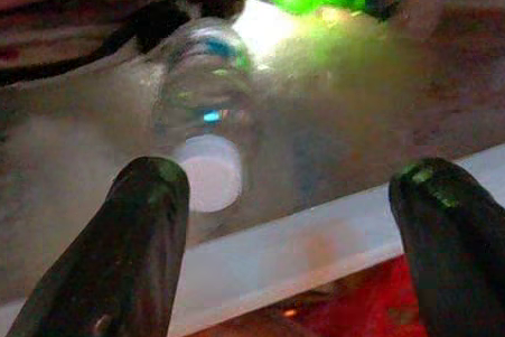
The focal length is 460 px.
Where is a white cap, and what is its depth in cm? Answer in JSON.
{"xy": [208, 158], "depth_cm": 16.4}
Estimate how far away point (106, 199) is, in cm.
8.2
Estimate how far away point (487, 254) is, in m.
0.07
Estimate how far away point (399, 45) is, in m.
0.37
